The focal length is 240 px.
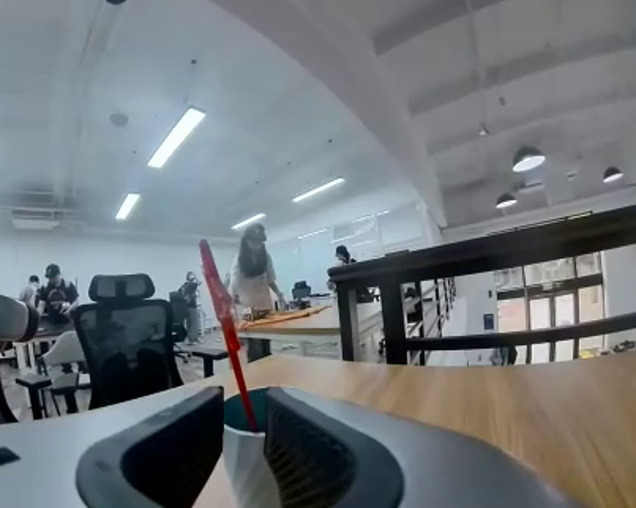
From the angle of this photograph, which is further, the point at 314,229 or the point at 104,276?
the point at 314,229

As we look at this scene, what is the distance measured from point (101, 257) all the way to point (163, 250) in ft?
5.004

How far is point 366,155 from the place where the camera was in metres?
5.395

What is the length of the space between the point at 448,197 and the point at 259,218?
17.381 feet

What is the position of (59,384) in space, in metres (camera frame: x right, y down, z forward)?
(-0.770, 0.410, 0.388)

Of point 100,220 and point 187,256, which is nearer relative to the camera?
point 100,220

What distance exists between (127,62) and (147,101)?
0.708m

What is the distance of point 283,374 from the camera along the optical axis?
1.882 feet

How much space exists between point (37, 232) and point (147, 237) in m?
2.639

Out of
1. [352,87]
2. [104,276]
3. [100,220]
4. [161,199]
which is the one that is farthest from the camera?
[161,199]

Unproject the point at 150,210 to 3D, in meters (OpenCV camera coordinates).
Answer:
(-4.126, -1.189, 4.978)

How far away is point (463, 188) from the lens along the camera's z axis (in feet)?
21.332

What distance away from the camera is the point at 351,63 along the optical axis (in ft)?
4.233

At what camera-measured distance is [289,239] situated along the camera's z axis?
6025 millimetres

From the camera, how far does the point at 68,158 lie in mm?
2377

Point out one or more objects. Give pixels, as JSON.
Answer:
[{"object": "cup", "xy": [246, 472]}, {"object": "stick", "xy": [232, 343]}]

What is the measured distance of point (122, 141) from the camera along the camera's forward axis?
280.1 cm

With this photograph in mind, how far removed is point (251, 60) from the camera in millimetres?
2450
